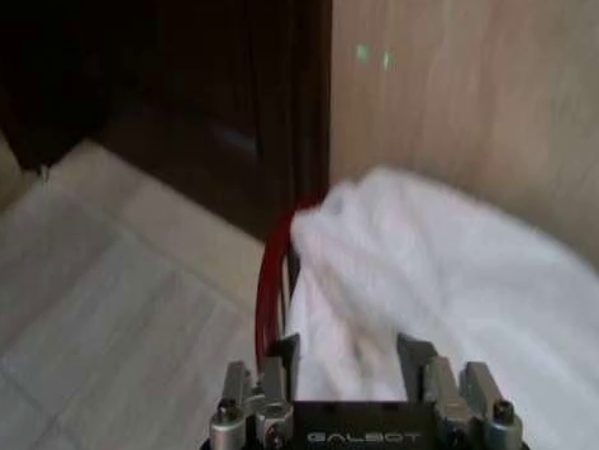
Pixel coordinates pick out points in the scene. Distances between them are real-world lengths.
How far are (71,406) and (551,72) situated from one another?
2.501ft

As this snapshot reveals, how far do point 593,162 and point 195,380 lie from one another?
0.622 m

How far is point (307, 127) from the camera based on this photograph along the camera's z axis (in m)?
0.446

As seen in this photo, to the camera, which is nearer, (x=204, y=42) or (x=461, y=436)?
(x=461, y=436)

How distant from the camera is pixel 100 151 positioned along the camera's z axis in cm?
101.8

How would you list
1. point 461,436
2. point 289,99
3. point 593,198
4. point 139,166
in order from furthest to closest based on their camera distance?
1. point 139,166
2. point 289,99
3. point 593,198
4. point 461,436

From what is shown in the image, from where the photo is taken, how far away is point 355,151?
1.428ft

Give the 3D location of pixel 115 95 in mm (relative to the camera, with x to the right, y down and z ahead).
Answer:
(-374, -199, 860)

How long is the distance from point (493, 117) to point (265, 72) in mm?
356

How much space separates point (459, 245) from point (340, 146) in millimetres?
180

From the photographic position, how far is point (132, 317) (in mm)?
782

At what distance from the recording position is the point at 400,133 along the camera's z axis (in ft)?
1.280

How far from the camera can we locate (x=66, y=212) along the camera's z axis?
3.055 ft

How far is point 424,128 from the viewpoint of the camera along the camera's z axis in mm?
374

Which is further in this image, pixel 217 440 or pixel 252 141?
pixel 252 141

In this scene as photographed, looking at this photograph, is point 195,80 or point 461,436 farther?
point 195,80

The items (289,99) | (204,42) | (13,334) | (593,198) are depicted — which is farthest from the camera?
(13,334)

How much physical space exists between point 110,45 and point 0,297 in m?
0.421

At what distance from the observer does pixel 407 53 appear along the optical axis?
0.348 meters

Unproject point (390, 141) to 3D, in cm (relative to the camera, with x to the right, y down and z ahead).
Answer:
(9.2, -6.3, 40.1)

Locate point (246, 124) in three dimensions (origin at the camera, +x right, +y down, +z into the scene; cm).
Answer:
(-8.6, -12.4, 67.9)

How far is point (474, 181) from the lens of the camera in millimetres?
370

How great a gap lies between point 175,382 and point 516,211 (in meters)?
0.578
